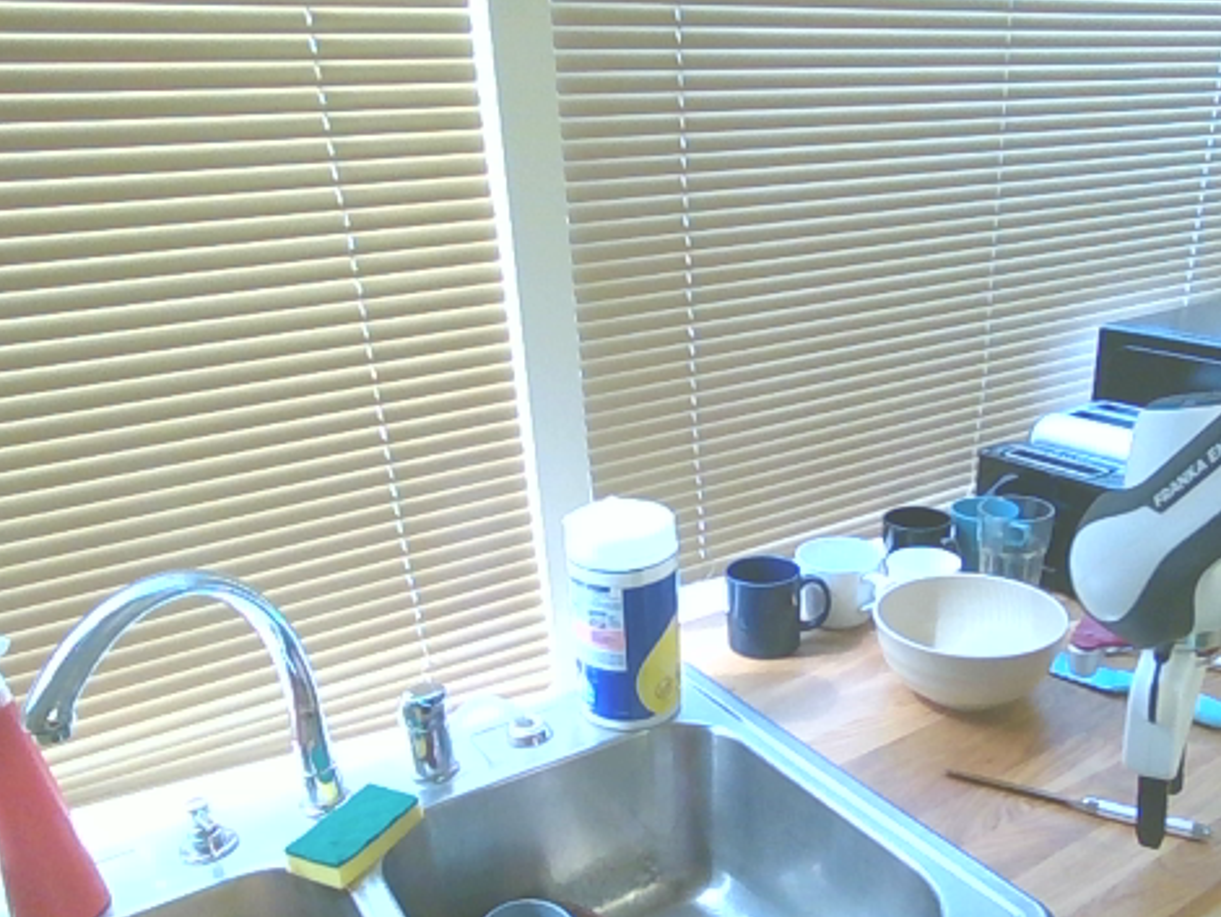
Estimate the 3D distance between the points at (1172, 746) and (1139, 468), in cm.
19.3
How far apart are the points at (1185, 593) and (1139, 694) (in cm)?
14.1
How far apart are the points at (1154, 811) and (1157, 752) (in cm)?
9.3
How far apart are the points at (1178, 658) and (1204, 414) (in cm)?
17.4
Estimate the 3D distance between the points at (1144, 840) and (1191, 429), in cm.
32.7
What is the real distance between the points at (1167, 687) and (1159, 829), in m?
0.149
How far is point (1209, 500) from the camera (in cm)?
55.0
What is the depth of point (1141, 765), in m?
0.724
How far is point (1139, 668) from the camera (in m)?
0.724
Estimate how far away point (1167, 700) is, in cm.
70.4
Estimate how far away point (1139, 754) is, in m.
0.723
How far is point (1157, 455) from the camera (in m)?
0.700
